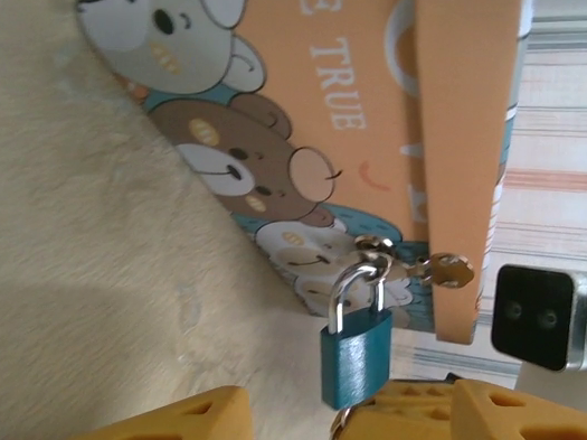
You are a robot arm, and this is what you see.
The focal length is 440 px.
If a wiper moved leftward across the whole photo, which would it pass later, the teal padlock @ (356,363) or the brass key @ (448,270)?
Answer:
the teal padlock
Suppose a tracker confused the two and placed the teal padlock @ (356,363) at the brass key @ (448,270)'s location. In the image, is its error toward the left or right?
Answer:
right
